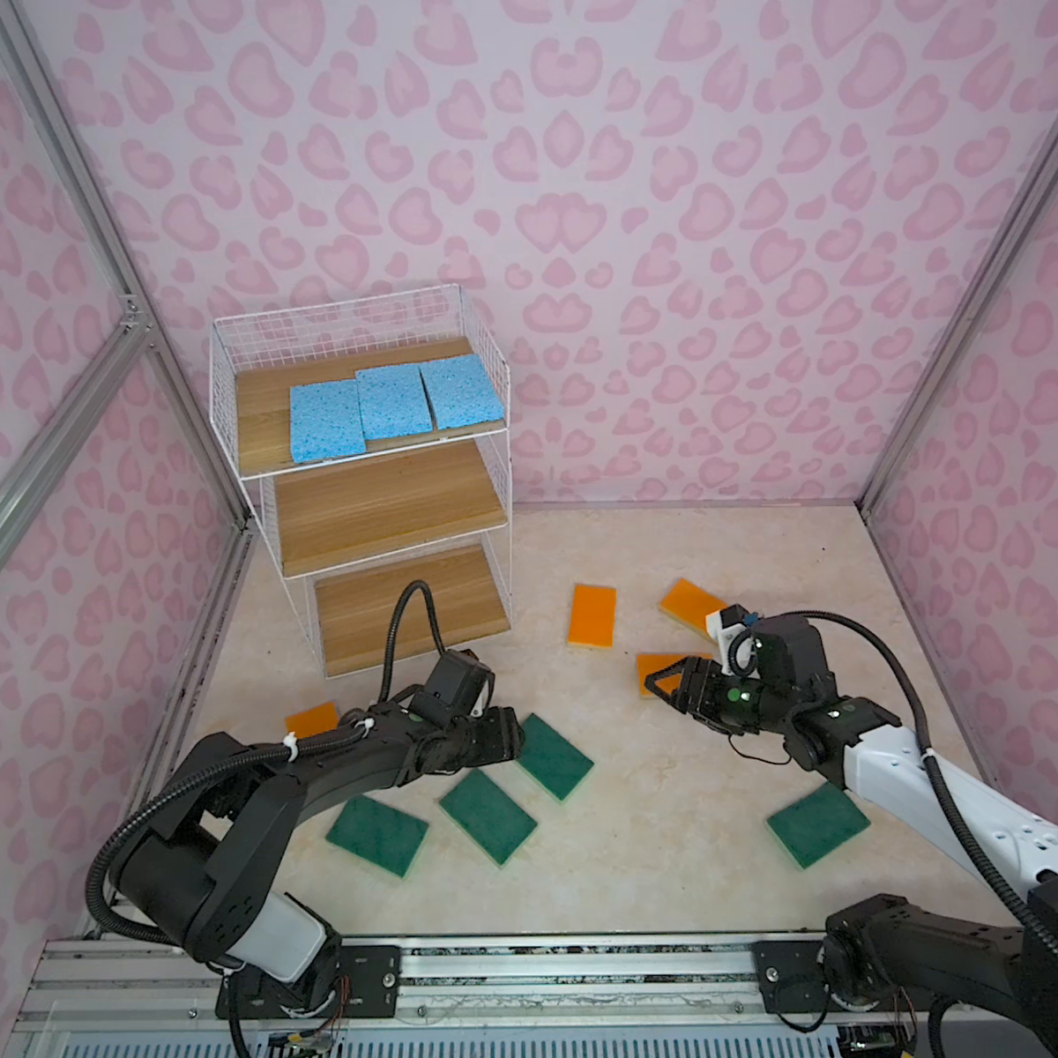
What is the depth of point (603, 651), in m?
1.03
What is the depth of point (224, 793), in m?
0.50
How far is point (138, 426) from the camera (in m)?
0.97
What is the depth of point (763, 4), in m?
0.72
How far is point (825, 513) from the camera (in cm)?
123.0
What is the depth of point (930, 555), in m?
1.11
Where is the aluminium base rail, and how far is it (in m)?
(671, 995), 0.741 m
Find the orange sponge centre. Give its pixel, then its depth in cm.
(668, 683), 81.5 cm
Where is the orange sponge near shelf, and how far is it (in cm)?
(592, 609), 107.3 cm
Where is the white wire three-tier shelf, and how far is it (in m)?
(373, 432), 0.718 m
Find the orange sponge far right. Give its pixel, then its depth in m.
(686, 600), 1.086 m
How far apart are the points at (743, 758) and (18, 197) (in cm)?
102.4
